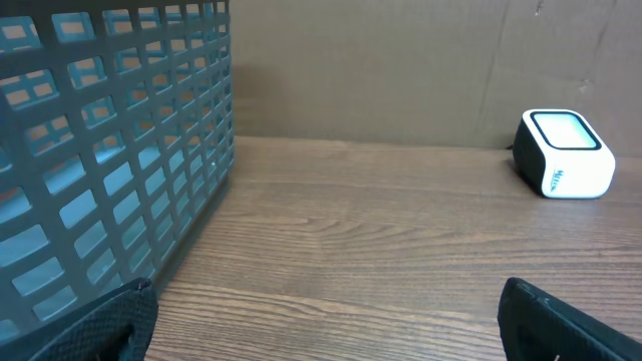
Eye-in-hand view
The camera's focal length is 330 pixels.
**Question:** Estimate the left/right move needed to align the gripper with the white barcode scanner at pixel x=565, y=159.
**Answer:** 30.9 centimeters right

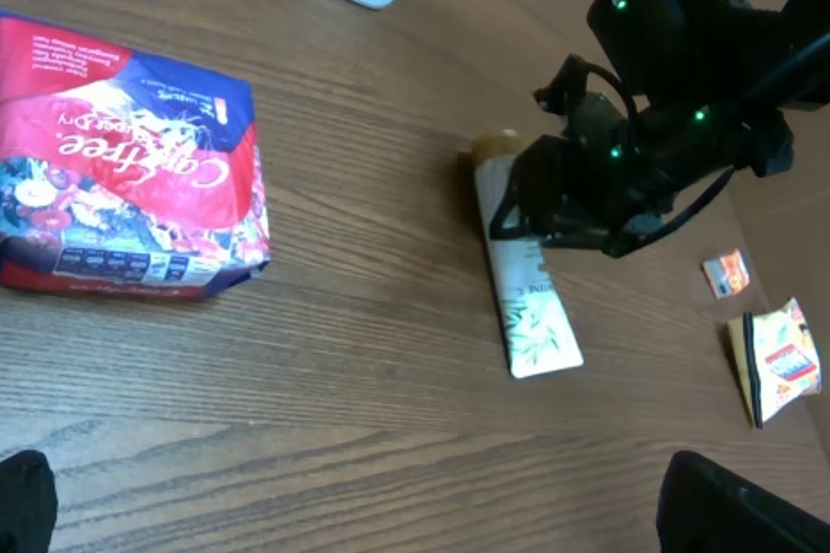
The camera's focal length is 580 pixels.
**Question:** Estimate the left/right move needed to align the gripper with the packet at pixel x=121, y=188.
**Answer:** 10.0 centimeters left

